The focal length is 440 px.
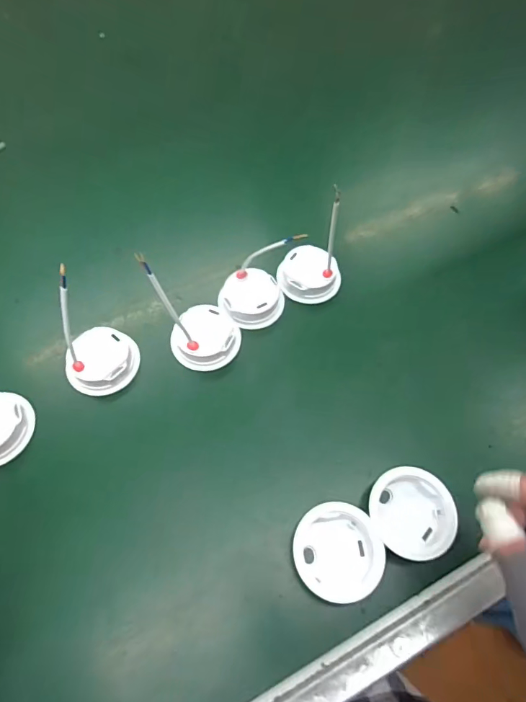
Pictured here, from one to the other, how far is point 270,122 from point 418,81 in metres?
0.221

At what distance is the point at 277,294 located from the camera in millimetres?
481

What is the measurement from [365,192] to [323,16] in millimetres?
274

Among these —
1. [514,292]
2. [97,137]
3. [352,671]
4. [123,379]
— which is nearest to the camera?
[352,671]

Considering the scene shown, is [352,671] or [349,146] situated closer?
[352,671]

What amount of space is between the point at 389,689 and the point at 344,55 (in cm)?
80.4

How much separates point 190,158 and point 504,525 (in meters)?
0.613

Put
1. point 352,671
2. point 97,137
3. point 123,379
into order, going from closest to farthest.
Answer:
point 352,671, point 123,379, point 97,137

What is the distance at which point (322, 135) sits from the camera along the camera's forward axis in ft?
2.206

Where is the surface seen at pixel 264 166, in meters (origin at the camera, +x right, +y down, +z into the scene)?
(0.003, -0.282, 0.671)

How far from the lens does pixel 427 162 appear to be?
25.21 inches

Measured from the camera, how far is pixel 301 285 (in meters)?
0.486

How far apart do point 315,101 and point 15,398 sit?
0.592 metres

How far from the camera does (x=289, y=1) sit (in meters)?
0.656

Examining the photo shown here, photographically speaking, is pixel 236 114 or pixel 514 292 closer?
pixel 514 292

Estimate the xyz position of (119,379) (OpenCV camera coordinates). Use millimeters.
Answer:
(-144, 29, 442)

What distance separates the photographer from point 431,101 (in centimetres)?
64.1

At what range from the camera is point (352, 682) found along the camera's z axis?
326mm

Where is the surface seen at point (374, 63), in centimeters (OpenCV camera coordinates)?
(16.5, -42.5, 64.9)

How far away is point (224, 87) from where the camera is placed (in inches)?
26.82

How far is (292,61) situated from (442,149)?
0.871 ft

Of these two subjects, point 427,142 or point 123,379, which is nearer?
point 123,379

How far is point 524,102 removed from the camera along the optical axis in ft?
4.496
